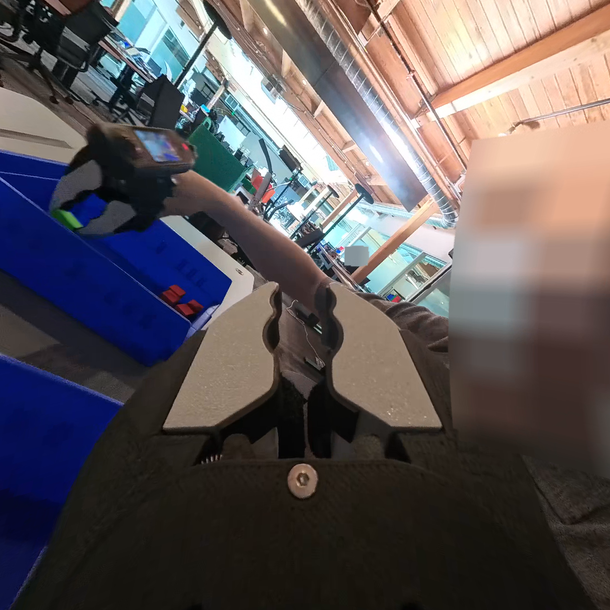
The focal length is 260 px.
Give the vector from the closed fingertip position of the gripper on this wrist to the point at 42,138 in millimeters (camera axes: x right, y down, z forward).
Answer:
(-592, -367, 434)

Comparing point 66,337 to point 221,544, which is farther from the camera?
point 66,337

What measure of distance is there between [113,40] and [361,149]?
12.848ft

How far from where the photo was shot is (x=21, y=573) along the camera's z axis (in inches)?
6.53

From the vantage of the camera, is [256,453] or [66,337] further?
[256,453]

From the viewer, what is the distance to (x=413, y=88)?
342.5 cm

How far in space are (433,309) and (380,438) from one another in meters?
5.246

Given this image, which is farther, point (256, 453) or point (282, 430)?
point (256, 453)

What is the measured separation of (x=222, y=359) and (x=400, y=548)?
0.204ft

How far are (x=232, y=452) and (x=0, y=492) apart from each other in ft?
0.844

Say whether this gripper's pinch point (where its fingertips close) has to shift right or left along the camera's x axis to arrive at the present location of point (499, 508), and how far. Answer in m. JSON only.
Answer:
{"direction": "right", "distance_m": 0.038}

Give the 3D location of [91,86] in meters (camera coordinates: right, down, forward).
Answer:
(-3.443, -3.520, 4.125)

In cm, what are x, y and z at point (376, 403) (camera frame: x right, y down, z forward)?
(1.9, 2.6, 6.8)

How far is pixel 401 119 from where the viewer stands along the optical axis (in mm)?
3508

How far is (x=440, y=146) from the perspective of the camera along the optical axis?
376.7 centimetres

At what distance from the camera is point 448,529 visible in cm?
4.3

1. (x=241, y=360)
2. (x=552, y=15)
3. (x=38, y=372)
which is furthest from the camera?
(x=552, y=15)

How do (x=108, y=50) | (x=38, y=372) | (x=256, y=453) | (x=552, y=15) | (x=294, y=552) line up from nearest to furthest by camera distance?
(x=294, y=552), (x=38, y=372), (x=256, y=453), (x=552, y=15), (x=108, y=50)

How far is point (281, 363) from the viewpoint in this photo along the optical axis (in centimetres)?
224.3

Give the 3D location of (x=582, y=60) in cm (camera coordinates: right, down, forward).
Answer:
(191.6, -169.0, 176.7)

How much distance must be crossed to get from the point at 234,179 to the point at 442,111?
288.3cm

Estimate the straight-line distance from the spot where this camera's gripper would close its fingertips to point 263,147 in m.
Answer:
2.013

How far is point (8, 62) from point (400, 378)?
4544 mm

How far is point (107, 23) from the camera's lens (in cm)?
257.7

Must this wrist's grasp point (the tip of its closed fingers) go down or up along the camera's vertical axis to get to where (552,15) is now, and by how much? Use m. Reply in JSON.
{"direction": "up", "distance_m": 2.246}

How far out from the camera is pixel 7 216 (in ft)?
0.889

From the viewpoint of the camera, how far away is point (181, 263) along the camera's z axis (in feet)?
1.605
